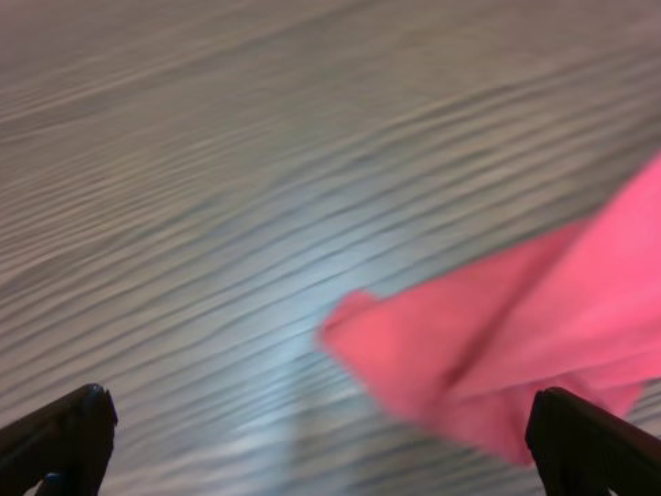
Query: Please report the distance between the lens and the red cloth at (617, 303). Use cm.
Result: ~20.4cm.
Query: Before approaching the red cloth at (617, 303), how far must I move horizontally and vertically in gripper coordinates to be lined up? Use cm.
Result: Right: 13.6cm, down: 3.8cm.
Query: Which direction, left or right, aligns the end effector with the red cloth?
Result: Right.
